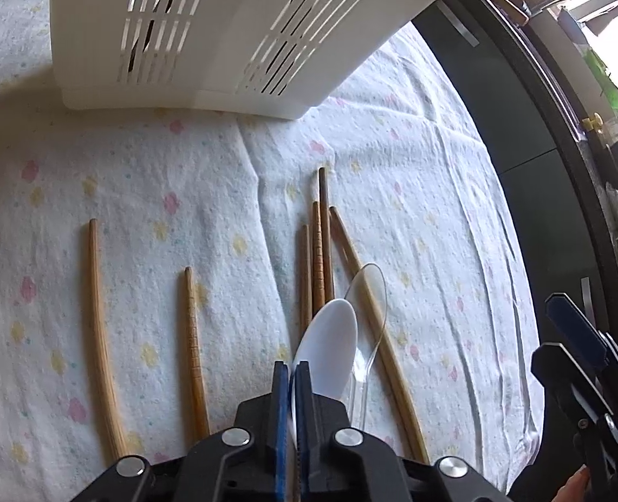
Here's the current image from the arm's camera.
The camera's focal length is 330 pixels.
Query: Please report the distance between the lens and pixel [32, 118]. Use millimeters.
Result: 103 mm.
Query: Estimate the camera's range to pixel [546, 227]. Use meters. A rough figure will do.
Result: Around 0.51 m.
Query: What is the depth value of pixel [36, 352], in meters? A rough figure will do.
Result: Maybe 0.09 m.
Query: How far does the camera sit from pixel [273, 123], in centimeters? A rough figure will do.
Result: It's 17 cm away.
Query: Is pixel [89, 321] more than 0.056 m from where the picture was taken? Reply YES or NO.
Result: YES
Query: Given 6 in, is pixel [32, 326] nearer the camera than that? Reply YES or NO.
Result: YES
